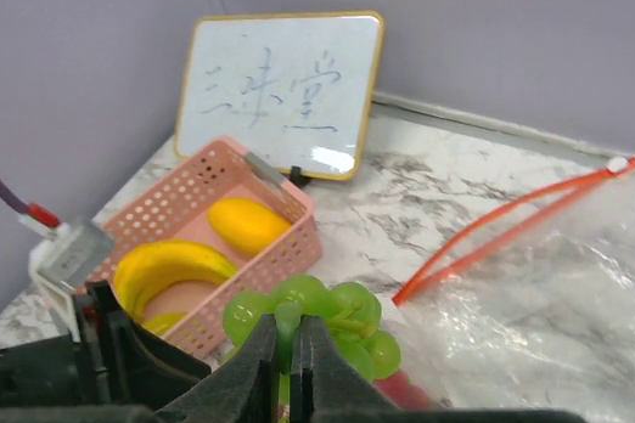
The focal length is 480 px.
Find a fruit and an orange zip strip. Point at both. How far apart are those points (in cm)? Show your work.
Fruit: at (243, 221), depth ≈ 56.2 cm
Orange zip strip: at (584, 182), depth ≈ 43.7 cm
Offset across the image ≈ 33.2 cm
Depth offset = 56.2 - 43.7 = 12.5 cm
Distance = √(offset across the image² + depth offset²) = √(33.2² + 12.5²) = 35.5 cm
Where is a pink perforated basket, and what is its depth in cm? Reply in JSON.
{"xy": [170, 212], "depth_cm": 63.7}
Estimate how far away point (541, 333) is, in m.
0.456
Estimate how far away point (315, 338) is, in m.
0.118
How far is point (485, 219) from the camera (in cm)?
46.0
